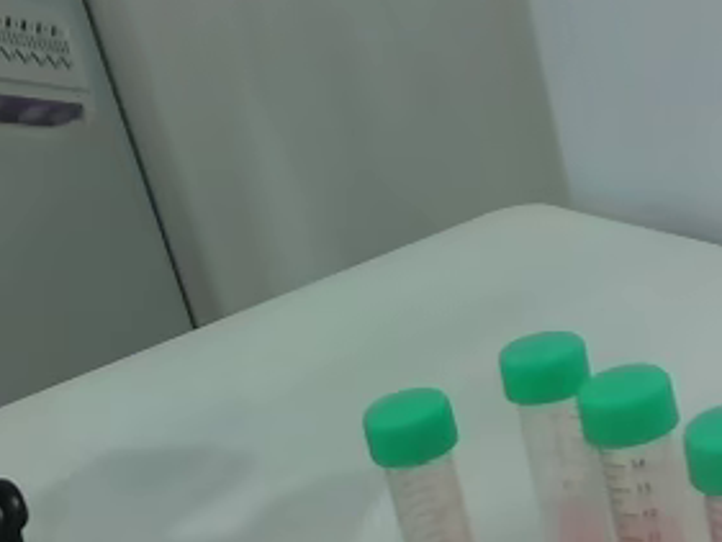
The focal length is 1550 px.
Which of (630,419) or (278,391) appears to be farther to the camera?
(278,391)

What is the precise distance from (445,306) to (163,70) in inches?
46.29

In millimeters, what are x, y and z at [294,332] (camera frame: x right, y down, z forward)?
(-37, 34, 859)

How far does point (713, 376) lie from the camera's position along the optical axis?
26.74 inches

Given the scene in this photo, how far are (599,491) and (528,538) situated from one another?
0.688 ft

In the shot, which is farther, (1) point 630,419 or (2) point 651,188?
(2) point 651,188

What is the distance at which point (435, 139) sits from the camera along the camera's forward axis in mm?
1362

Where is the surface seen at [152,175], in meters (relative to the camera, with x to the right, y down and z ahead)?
(-0.287, -0.131, 2.157)

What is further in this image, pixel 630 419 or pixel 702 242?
pixel 702 242

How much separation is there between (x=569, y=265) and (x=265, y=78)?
2.779 ft

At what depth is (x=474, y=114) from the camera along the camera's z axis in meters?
1.29

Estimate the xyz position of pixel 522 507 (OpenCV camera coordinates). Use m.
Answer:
(0.063, 0.092, 0.603)

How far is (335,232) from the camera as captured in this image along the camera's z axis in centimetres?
163.8

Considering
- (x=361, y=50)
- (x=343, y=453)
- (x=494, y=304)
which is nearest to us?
(x=343, y=453)

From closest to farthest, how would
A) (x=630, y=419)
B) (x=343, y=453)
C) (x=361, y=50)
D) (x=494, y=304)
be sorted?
1. (x=630, y=419)
2. (x=343, y=453)
3. (x=494, y=304)
4. (x=361, y=50)

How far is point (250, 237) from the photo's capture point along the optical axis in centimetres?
188.0

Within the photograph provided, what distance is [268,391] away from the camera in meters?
0.78

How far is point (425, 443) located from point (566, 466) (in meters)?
0.04

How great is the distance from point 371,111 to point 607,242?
605 millimetres

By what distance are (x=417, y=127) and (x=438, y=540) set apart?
3.401ft

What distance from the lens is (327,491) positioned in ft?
2.15

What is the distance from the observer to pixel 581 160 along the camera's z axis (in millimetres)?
928

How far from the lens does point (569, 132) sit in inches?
36.56
